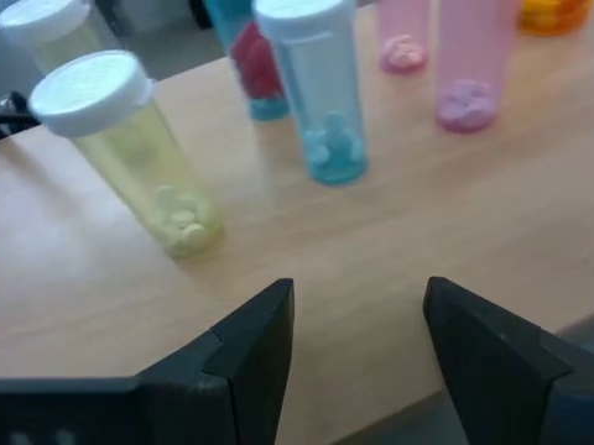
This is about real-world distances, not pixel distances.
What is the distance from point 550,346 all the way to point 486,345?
11 mm

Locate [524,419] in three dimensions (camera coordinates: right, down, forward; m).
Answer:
(0.036, 0.032, 0.061)

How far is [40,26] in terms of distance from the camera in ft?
0.428

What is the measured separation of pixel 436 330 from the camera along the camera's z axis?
97mm

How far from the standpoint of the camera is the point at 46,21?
0.131 meters

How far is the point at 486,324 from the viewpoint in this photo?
74 mm

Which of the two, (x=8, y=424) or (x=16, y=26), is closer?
(x=8, y=424)

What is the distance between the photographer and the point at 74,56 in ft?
0.471

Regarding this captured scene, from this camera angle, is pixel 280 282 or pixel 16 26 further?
pixel 16 26

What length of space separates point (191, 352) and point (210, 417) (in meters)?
0.017

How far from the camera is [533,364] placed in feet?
0.194

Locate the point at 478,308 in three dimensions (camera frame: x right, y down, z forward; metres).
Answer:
(0.038, 0.018, 0.082)

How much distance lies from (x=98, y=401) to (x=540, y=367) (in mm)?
59

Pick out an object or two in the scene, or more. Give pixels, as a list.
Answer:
- pink bottle (470, 62)
- yellow-green bottle (125, 156)
- bluish bottle (317, 90)

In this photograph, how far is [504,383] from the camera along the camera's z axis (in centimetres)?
6.6

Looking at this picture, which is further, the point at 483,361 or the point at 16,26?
the point at 16,26

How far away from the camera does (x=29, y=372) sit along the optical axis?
0.133 m

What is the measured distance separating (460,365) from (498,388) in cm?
1.5
